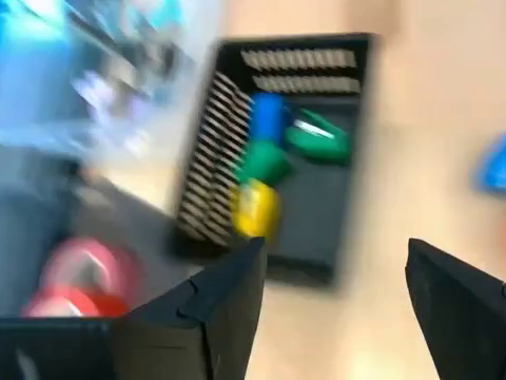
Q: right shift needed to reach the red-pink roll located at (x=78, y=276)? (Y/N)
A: N
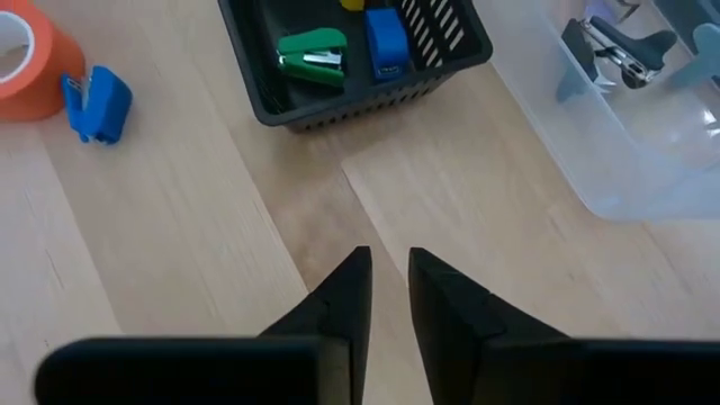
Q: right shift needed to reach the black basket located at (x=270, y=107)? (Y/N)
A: N
